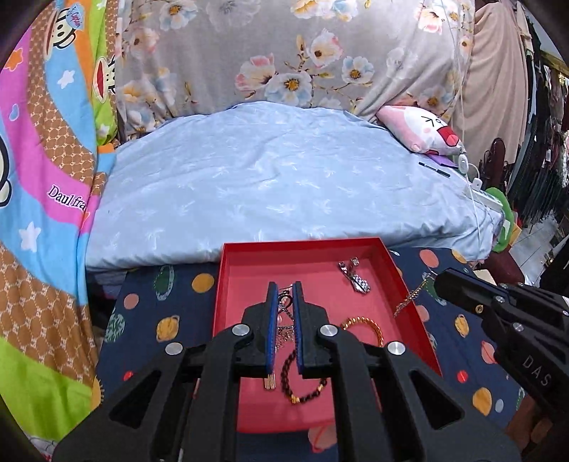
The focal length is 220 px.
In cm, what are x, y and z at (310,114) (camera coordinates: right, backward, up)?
(11.6, -89.0, 52.8)

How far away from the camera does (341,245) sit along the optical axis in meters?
0.324

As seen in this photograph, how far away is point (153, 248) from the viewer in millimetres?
296

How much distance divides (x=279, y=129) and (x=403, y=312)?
0.733 m

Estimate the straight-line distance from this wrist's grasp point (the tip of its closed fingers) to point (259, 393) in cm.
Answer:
15.9

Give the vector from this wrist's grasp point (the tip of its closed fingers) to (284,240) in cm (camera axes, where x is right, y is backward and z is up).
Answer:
(0.0, -19.7, 2.0)

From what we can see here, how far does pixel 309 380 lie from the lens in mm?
205

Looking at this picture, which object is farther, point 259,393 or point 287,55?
point 287,55

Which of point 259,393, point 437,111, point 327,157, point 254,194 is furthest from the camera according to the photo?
point 437,111

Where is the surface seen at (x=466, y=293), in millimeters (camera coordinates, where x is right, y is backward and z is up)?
(105, -91, -36)

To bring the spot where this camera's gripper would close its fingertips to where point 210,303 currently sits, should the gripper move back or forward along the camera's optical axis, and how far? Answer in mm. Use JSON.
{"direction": "forward", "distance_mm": 149}

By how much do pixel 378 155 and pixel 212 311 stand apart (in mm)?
682

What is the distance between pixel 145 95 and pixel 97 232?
0.778 meters

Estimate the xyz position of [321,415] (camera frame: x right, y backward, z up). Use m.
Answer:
(0.040, -0.172, -0.200)

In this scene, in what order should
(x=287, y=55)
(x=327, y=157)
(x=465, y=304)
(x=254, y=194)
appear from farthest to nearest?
(x=287, y=55) → (x=327, y=157) → (x=254, y=194) → (x=465, y=304)

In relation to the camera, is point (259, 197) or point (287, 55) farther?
point (287, 55)

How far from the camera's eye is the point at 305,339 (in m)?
0.075

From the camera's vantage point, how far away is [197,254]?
0.307 metres

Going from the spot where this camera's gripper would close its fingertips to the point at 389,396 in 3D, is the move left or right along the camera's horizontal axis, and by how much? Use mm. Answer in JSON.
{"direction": "right", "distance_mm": 33}

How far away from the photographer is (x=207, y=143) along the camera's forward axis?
0.633 meters

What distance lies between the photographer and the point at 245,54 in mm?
687

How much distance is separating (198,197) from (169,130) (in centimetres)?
54.6

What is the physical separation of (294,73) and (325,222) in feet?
2.649

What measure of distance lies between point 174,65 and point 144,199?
27.96 inches

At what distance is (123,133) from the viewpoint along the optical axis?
696 millimetres

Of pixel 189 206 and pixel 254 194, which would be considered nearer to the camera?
pixel 189 206

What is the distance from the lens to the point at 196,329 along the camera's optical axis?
0.247m
